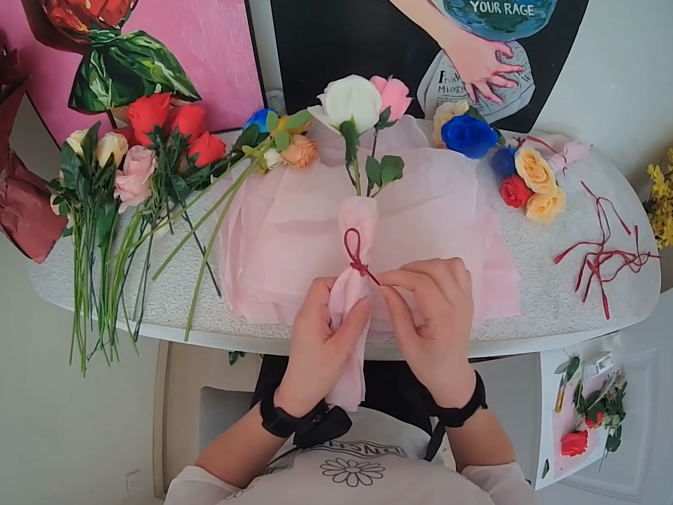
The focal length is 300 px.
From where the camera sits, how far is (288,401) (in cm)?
26.2

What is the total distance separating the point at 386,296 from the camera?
0.885 ft

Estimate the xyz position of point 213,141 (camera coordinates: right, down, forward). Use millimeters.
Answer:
(-175, -161, 389)

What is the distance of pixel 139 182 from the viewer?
34.7 cm

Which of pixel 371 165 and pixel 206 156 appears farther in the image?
pixel 206 156

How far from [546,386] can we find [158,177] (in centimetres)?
94.2

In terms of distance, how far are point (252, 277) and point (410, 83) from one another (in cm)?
37.6

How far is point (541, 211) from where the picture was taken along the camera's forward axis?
36.9 centimetres

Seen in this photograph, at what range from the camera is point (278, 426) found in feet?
0.862

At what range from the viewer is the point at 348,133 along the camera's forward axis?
0.288 metres

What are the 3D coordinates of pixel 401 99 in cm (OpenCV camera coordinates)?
(7.3, -16.7, 29.6)

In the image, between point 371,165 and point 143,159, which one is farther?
point 143,159

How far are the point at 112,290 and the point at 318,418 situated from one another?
32.1 cm

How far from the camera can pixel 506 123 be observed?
1.516 ft

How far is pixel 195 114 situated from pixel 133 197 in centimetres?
14.8

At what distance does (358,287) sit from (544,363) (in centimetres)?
65.9

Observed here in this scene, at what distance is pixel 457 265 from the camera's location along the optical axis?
254 mm

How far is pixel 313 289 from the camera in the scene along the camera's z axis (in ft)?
0.947

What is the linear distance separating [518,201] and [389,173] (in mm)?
225

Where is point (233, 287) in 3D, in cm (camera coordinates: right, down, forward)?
(-11.8, 4.0, 32.9)
